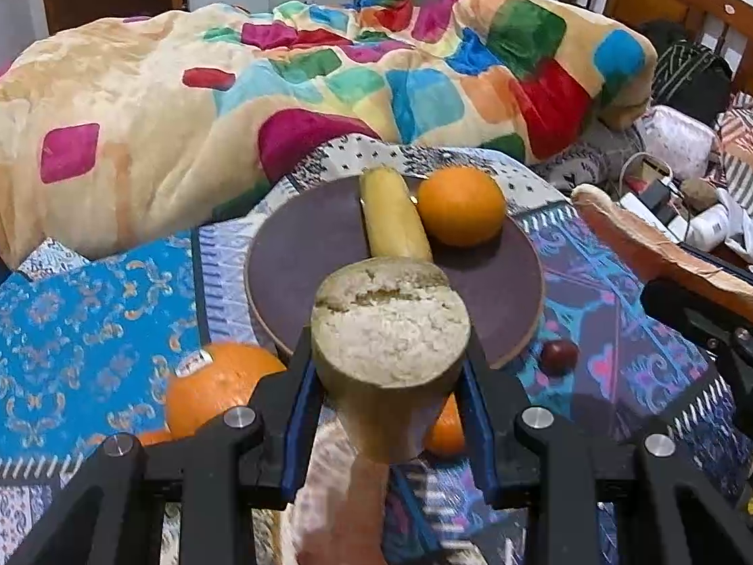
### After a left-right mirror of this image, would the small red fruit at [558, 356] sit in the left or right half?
left

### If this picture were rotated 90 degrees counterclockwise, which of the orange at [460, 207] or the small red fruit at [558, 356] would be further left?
the orange

